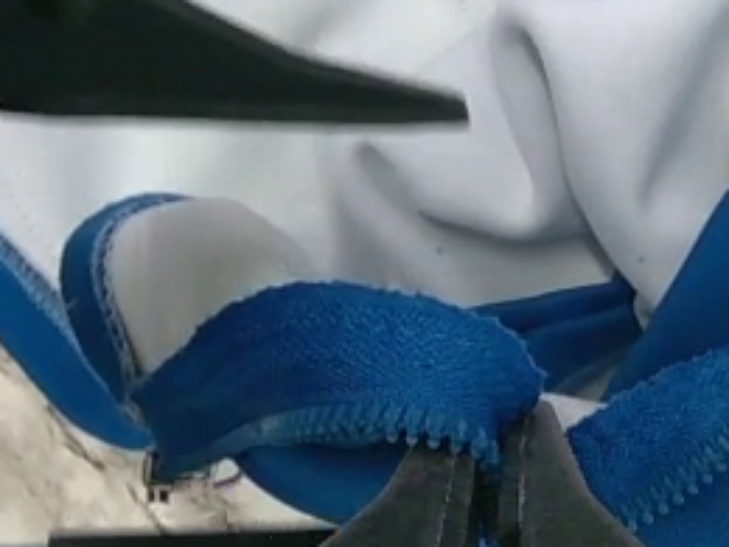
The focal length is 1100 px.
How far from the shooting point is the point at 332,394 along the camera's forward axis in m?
0.128

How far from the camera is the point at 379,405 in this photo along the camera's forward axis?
0.124 metres

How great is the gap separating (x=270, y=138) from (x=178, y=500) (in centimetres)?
13.4

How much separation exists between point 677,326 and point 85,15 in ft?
0.575

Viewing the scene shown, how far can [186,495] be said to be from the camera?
406 mm

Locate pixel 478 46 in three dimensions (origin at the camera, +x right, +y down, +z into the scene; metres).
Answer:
(0.035, -0.070, 0.337)

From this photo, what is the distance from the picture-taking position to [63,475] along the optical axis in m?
0.413

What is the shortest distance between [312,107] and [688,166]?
15.0cm

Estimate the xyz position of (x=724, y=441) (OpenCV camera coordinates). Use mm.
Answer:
(48, 23, 143)

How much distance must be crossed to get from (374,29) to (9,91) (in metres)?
0.254

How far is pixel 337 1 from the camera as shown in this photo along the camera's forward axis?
36.4 cm

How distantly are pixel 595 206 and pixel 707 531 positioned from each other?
127mm

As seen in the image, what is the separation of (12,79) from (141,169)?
266mm

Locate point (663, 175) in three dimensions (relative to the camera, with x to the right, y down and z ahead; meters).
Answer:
(0.077, -0.025, 0.275)

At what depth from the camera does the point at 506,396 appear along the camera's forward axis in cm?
12.8

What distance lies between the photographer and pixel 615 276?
32.2 centimetres

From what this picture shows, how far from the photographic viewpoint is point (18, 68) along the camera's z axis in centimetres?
12.0

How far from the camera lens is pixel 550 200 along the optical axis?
30.9 centimetres
